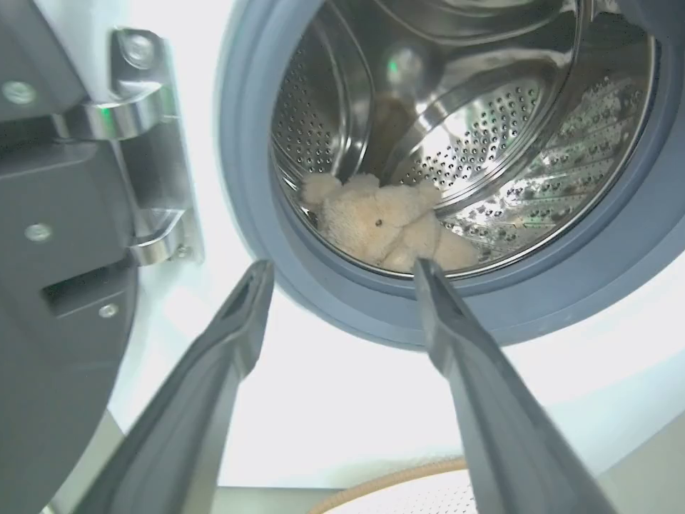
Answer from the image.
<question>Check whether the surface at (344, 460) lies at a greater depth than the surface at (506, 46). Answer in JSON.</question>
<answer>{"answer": false}</answer>
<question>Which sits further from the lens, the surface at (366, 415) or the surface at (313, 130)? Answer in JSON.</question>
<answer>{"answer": "surface at (313, 130)"}</answer>
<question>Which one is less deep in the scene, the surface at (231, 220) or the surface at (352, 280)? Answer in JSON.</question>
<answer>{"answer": "surface at (231, 220)"}</answer>
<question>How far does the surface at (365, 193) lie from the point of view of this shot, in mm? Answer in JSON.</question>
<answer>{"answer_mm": 445}</answer>
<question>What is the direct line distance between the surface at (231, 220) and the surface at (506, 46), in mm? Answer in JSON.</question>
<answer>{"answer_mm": 507}</answer>
